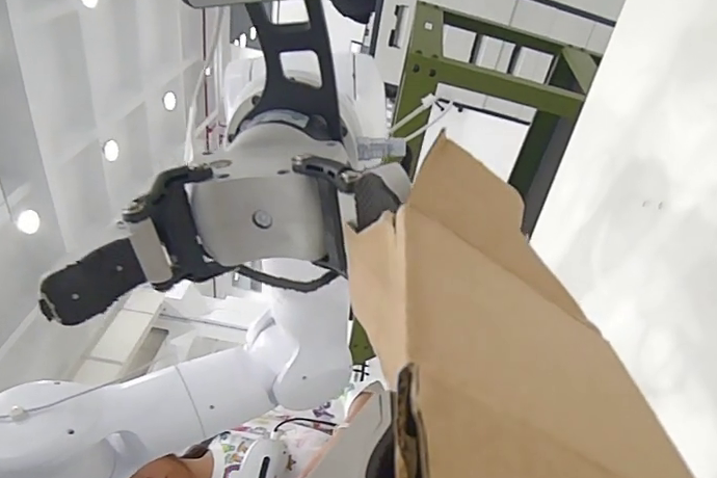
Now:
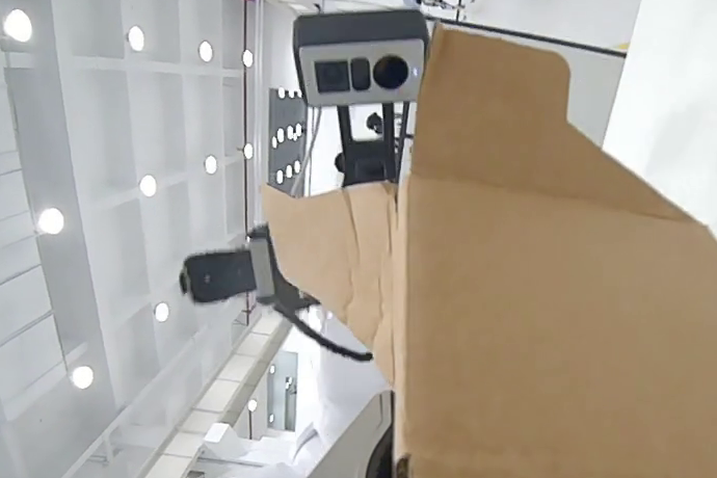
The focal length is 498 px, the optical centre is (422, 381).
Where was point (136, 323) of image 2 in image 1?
[83, 162]
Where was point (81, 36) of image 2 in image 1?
out of view
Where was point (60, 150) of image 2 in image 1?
out of view
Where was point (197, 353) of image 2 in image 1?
hidden
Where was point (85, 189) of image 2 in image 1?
out of view
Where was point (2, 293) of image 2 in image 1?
out of view
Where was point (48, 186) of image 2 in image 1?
out of view
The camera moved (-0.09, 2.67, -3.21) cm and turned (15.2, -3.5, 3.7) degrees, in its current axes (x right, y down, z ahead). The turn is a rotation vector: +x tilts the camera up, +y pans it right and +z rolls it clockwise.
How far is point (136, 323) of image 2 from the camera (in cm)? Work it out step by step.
In image 1: (83, 162)
Lens distortion: too large to triangulate
Depth by eye: about 538.7 cm
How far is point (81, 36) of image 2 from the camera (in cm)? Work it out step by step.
In image 1: out of view, so can't triangulate
Depth by eye: about 404.1 cm
